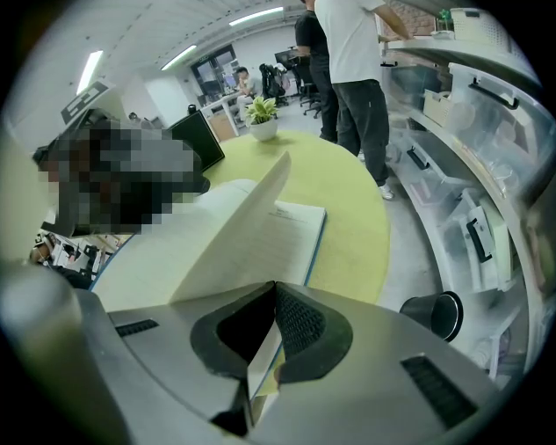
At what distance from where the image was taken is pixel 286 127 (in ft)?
6.488

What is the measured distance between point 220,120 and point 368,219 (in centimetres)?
298.6

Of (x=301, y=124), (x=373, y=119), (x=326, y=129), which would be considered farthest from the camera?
(x=301, y=124)

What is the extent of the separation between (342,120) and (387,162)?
481mm

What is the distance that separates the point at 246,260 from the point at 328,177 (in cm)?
15.3

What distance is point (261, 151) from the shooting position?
25.6 cm

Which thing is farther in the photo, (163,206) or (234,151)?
(234,151)

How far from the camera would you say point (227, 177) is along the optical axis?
9.22 inches

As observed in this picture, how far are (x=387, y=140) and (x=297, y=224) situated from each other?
0.973 meters

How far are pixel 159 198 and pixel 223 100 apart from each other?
2.770m

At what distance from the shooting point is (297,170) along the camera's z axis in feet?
0.647

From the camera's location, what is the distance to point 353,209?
0.139m

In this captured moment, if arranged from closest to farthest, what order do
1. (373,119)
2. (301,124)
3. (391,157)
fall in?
(373,119) → (391,157) → (301,124)

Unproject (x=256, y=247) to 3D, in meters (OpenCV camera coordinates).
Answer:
(-0.022, 0.027, 0.139)

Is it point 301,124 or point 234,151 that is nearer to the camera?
point 234,151

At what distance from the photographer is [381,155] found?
678mm

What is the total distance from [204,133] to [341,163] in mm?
271

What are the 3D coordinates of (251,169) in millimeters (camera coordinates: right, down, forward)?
(-48, -96, 227)

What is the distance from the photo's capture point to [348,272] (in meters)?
0.108

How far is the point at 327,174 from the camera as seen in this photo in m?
0.178

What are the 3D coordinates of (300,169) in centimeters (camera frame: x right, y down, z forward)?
(3.6, -8.3, 19.6)

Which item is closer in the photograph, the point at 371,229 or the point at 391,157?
the point at 371,229

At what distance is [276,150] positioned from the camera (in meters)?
0.245
